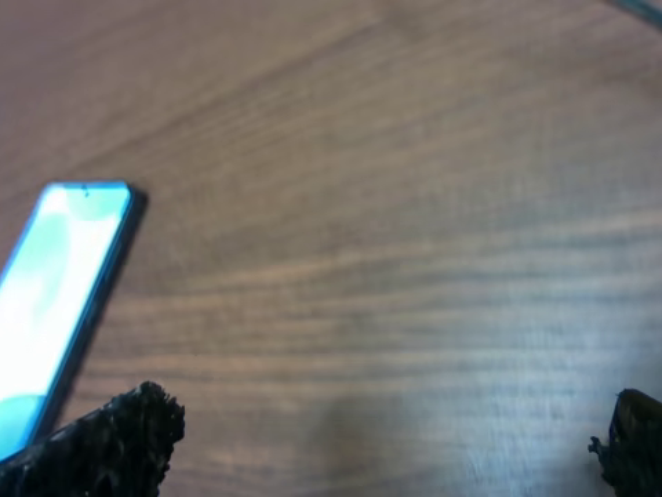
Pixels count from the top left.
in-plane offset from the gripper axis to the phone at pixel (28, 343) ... 17 centimetres left, 5 centimetres down
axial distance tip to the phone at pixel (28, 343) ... 9 centimetres
